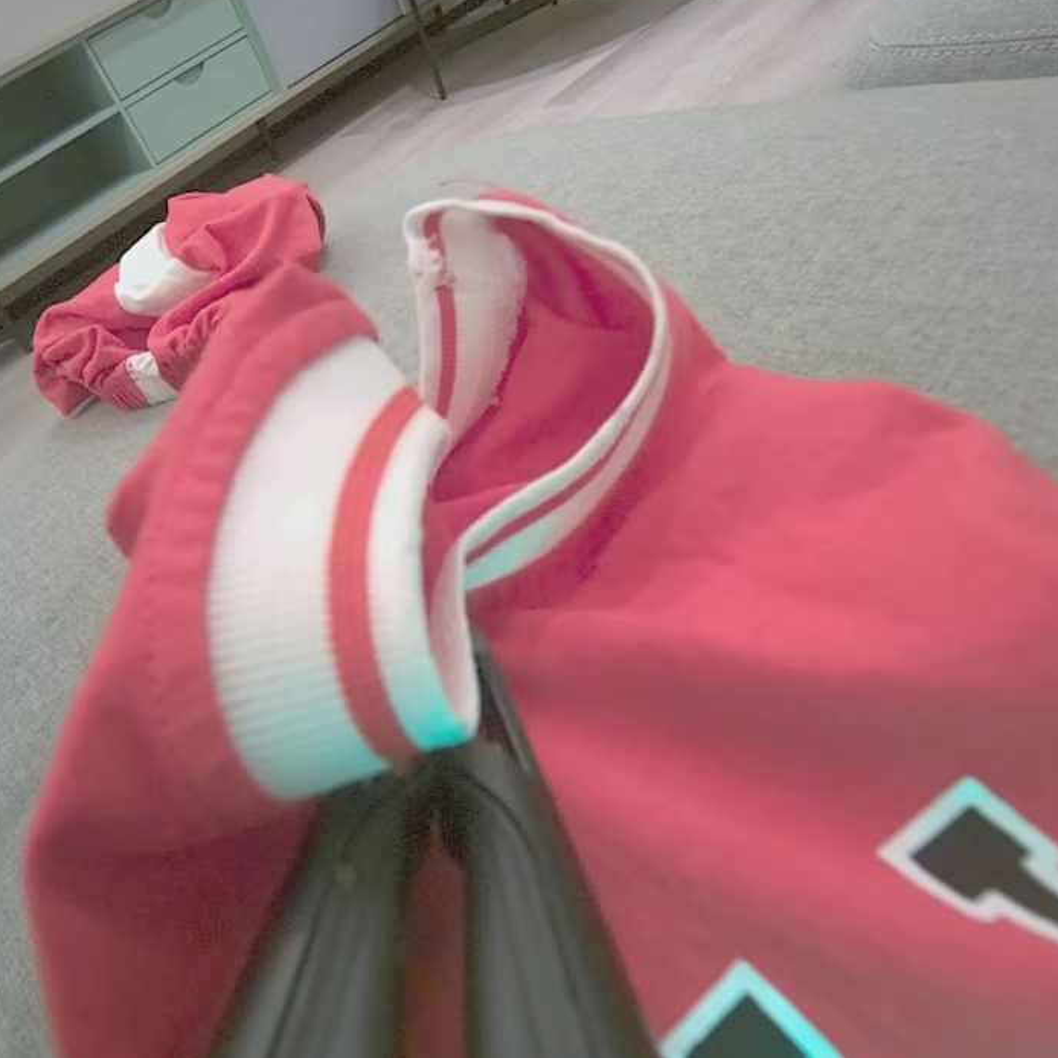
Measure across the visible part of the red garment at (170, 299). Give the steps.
Physical size ≈ 16.2 cm
Endpoints: (53, 403), (301, 185)
Size in the image = √((301 - 53)² + (403 - 185)²) = 330 px
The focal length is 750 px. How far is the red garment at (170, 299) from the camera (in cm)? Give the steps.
Depth = focal length · physical size / size in the image = 750 · 16.2 / 330 = 36.8 cm
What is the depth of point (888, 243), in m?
0.200
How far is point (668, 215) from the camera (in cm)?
26.1
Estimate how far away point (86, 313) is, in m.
0.341
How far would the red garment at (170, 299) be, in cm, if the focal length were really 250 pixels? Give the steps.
Depth = focal length · physical size / size in the image = 250 · 16.2 / 330 = 12.3 cm
